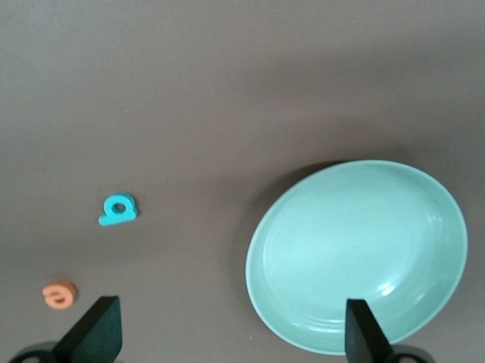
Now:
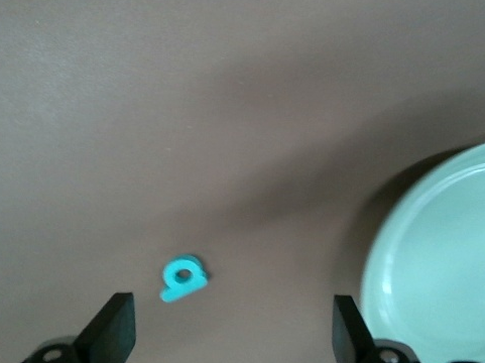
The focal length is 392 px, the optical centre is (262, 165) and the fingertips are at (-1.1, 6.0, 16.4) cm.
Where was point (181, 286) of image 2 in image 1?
[116, 216]
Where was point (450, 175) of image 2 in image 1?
[332, 179]
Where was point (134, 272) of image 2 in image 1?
[81, 197]
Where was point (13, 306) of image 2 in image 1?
out of view
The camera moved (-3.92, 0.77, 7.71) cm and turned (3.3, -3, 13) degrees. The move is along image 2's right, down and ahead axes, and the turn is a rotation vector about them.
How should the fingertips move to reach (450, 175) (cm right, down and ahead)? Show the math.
Same point in image 1: (332, 179)
Lens distortion: small
With the camera's turn undone = (332, 179) rotated by (-3.3, 3, -13) degrees = (357, 183)
Shift in x = 357 - 450 = -93 px
Pixels from centre = 357 - 262 = 95 px
Depth = (focal length × move right - pixels from centre × move ahead) / shift = (392 × (-3.92) - 95 × 7.71) / (-93) = (-1536.64 - 732.45) / (-93) = -2269.09 / (-93) = 24.4 cm
Right of the camera = (x - centre x) × depth / focal length = (450 - 262) × 24.4 / 392 = 11.7 cm
Down from the camera = (y - centre y) × depth / focal length = (175 - 165) × 24.4 / 392 = 0.6 cm
Offset = (right, down, depth) - fingertips = (11.7, 0.6, 24.4) - (-1.1, 6.0, 16.4) = (12.8, -5.4, 8.0) cm
Between the fingers? no
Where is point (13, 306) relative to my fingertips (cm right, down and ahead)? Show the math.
Same point in image 1: out of view, so can't triangulate
Estimated depth ≈ 25.5 cm
Right of the camera ≈ -16.4 cm
Down from the camera ≈ 9.2 cm
Offset = (right, down, depth) - fingertips = (-16.4, 9.2, 25.5) - (-1.1, 6.0, 16.4) = (-15.3, 3.2, 9.1) cm
Between the fingers? no
